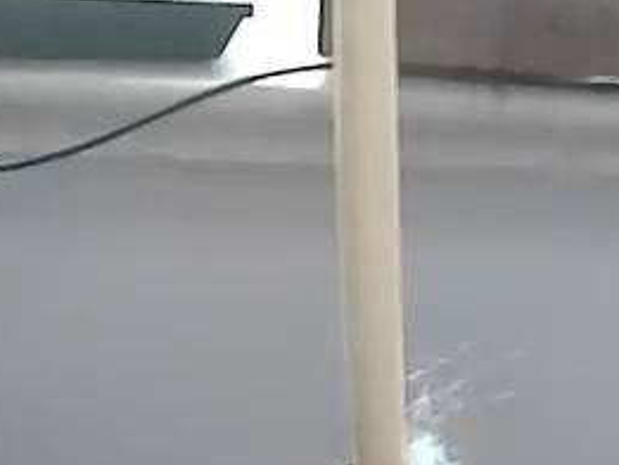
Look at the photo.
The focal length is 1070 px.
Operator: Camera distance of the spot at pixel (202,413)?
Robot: 45.2 centimeters
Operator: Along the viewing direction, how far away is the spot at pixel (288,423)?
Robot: 45.6 centimeters
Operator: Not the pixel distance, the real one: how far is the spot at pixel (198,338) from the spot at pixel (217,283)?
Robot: 2.6 centimeters
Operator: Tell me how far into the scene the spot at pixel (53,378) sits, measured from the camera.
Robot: 44.0 centimeters
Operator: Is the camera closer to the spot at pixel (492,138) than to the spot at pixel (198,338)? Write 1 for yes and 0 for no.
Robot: 1
